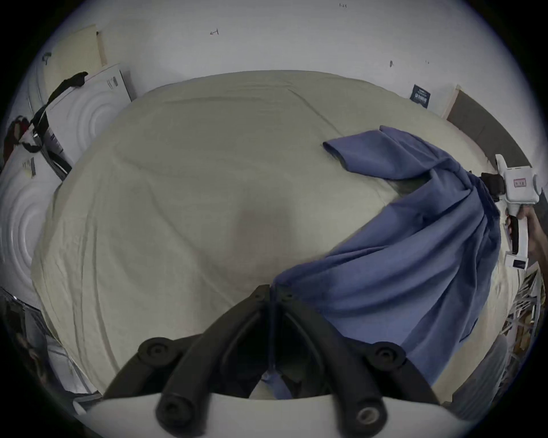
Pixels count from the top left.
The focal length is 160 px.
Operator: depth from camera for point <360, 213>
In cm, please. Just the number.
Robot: 13.8
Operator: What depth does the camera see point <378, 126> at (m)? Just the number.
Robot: 0.236
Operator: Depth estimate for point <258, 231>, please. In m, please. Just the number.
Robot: 0.130
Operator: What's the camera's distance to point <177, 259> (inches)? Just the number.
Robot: 4.6
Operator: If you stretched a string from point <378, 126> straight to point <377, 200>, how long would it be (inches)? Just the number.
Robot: 8.1
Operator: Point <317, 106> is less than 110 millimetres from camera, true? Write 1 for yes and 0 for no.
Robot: 0
